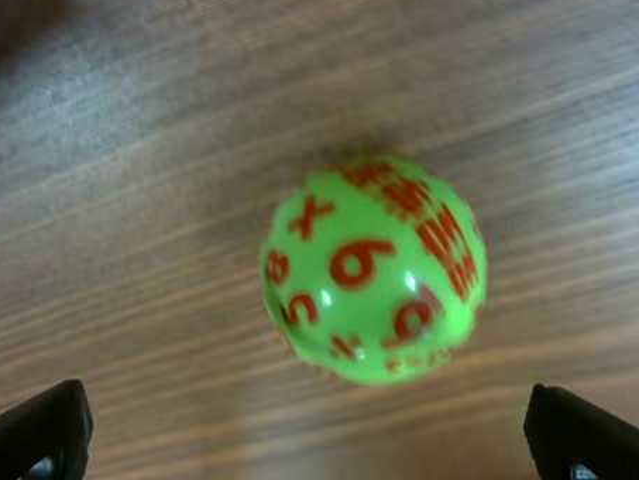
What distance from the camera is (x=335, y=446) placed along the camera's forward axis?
23.8 centimetres

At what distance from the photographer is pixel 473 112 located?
0.14 m

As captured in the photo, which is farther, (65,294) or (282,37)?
(65,294)

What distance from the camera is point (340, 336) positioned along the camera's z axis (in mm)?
109

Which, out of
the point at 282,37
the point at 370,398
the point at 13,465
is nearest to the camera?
the point at 13,465

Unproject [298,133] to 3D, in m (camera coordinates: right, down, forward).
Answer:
(-0.007, -0.035, 0.150)

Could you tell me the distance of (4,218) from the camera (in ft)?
0.56

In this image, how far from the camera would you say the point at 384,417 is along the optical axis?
0.738ft

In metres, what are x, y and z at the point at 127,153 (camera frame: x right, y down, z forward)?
(-0.065, -0.030, 0.155)

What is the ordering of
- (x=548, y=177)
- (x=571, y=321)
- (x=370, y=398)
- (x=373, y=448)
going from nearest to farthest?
(x=548, y=177) < (x=571, y=321) < (x=370, y=398) < (x=373, y=448)

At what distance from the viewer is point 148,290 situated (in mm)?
187

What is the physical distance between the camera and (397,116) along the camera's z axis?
14.6 cm

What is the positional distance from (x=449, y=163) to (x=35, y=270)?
0.17m

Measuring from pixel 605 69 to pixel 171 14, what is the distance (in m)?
0.13

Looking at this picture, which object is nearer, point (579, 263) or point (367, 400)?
point (579, 263)

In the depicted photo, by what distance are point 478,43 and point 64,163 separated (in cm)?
14.1

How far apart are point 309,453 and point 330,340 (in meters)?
0.16

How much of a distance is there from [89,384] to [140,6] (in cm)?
17.3

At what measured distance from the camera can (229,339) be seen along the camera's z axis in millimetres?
200

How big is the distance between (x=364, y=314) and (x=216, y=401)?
145mm

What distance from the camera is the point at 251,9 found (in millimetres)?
131

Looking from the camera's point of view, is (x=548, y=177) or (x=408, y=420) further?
(x=408, y=420)

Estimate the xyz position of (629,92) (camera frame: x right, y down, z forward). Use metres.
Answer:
(0.096, -0.045, 0.139)
